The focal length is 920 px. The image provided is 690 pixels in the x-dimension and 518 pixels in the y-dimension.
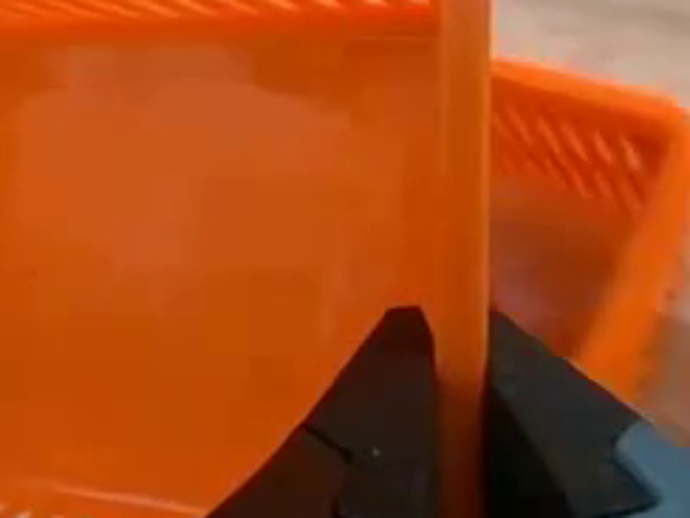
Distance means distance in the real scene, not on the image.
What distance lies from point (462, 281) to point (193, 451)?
9.0 cm

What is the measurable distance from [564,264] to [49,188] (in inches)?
5.16

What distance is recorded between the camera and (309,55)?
5.72 inches

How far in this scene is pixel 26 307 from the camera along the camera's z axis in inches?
6.66

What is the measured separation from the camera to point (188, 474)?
0.16 meters

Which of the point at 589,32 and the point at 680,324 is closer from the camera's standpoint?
the point at 680,324

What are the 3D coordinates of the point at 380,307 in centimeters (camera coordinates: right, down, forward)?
(0.6, 0.7, 14.7)

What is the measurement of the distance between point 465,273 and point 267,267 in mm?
71

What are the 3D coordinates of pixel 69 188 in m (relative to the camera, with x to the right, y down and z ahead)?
(-0.049, -0.013, 0.163)

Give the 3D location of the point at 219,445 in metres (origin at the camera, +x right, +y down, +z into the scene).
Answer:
(-0.021, 0.031, 0.160)

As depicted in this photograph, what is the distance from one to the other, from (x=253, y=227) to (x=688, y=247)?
12.2 centimetres

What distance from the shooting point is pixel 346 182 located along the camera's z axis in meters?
0.15

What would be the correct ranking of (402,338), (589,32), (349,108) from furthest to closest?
1. (589,32)
2. (349,108)
3. (402,338)

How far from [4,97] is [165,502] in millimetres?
77

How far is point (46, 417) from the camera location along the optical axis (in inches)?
6.72

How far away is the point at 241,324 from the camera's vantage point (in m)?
0.15

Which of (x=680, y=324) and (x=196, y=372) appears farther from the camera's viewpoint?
(x=680, y=324)

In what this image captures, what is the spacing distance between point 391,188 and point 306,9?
0.03 meters

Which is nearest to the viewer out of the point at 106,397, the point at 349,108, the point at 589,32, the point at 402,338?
the point at 402,338

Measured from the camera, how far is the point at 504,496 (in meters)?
0.08

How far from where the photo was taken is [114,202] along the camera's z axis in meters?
0.16

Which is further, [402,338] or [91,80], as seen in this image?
[91,80]

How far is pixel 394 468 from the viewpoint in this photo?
6.9cm
